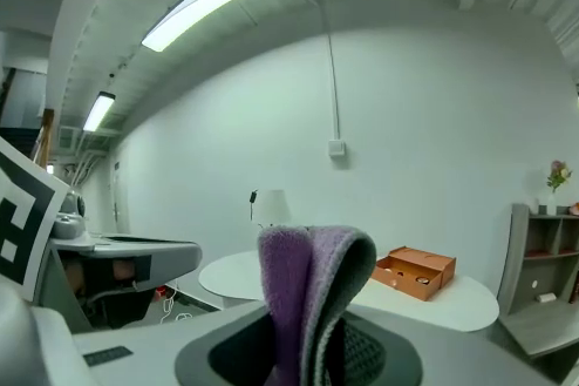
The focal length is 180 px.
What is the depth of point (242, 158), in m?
1.228
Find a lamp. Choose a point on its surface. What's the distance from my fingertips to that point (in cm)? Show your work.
Where the fingertips would meet: at (287, 294), depth: about 10.7 cm
Lamp: at (268, 202), depth: about 90.2 cm
Ahead = object depth - fingertip depth = 90.2 - 10.7 = 79.5 cm
Right of the fingertips: about -14.6 cm
Down from the fingertips: about -9.7 cm
Total distance = sqrt(ahead^2 + right^2 + down^2) = sqrt(79.5^2 + (-14.6)^2 + (-9.7)^2) = 81.4 cm
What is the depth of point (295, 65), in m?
1.026
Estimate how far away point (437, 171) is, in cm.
79.1
